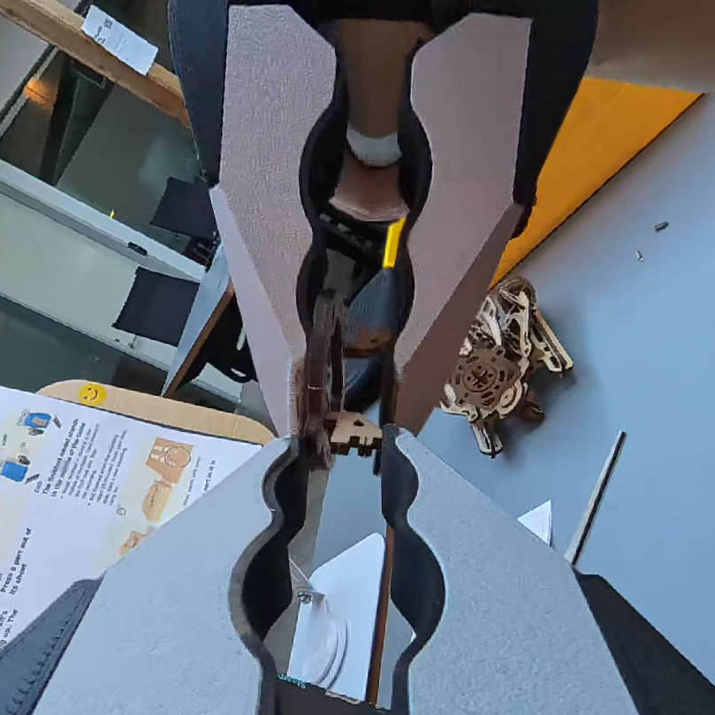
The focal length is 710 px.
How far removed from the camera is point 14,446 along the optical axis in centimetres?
59.5

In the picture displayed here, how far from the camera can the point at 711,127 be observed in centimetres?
54.1

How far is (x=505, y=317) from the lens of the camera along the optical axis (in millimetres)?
588

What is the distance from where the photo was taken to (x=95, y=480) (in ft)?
1.94

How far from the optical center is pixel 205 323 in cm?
264.7
